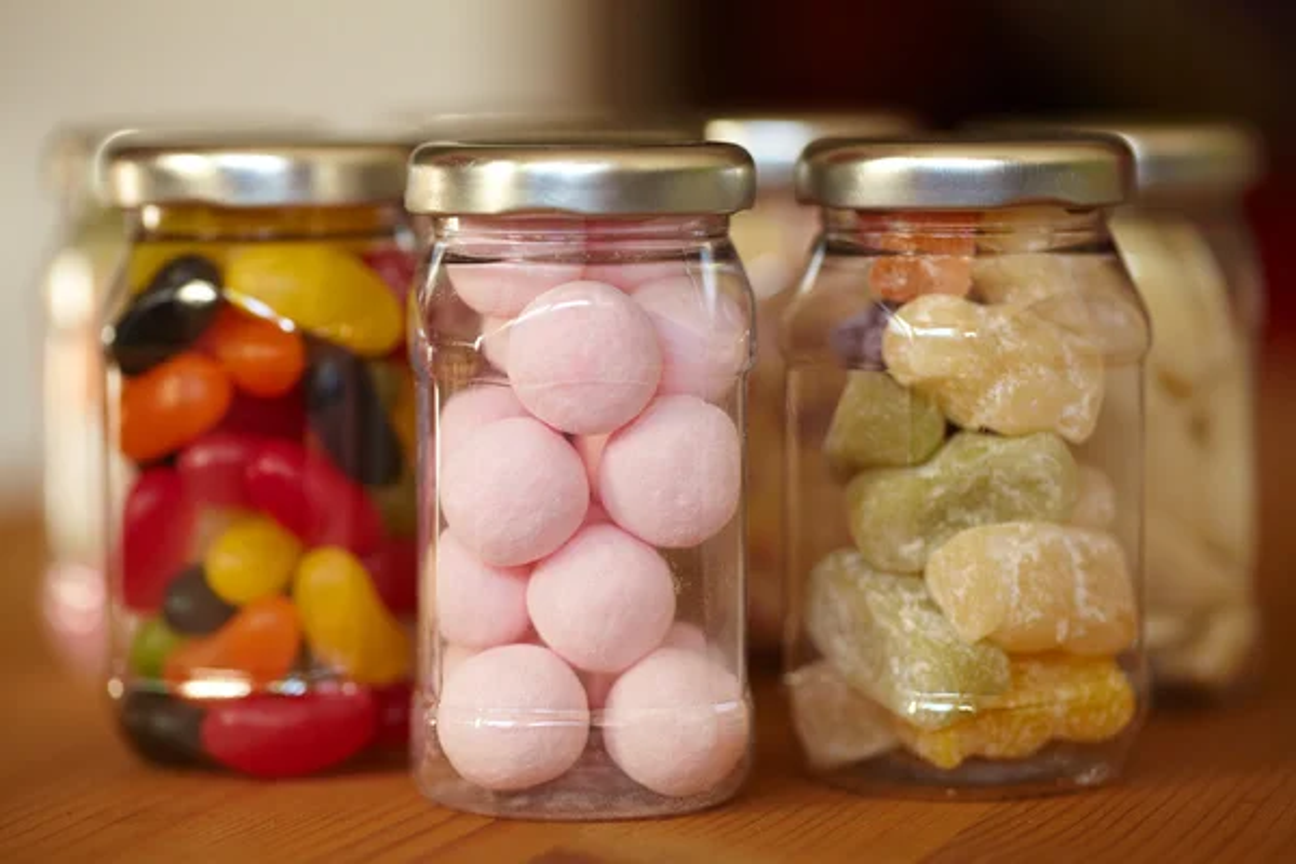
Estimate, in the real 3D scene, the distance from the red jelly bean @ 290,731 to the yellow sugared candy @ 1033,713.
10.8 cm
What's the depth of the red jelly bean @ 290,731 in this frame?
42.2 cm
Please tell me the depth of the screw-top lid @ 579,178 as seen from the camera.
38.5 cm
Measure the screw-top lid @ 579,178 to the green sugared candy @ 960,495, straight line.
7.0 cm
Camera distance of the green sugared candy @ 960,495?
40.2 cm
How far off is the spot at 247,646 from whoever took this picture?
42.5 cm
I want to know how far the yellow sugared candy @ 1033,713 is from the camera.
40.4 cm
